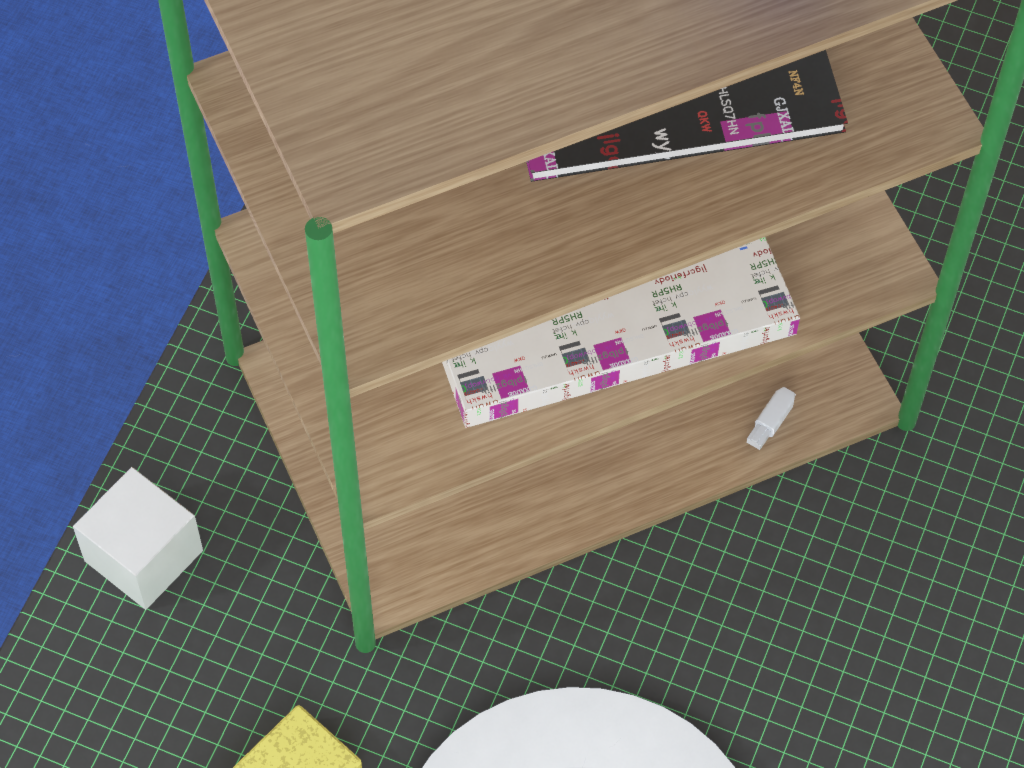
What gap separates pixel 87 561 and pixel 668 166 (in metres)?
0.553

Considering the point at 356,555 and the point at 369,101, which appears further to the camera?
the point at 356,555

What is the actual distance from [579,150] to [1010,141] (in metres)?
0.589

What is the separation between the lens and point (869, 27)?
1.406 m

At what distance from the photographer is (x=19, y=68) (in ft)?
10.079

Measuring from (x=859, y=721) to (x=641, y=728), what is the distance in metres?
0.155

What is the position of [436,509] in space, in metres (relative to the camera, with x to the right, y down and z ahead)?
(-0.055, 0.091, 1.868)

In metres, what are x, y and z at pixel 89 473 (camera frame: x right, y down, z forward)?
(-0.463, 0.098, 2.816)

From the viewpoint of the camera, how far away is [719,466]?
188.6cm

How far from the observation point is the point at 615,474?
1883 mm

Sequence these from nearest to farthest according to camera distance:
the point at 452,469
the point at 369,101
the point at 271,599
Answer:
1. the point at 369,101
2. the point at 452,469
3. the point at 271,599

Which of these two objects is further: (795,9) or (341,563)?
(341,563)

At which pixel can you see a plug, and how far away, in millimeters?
(771,417), 1889 millimeters

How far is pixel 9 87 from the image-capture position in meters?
3.059

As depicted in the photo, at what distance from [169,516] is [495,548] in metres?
0.235

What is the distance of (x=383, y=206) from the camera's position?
134.6 centimetres

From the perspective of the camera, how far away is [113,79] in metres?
3.065

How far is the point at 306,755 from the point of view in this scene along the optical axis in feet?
5.763
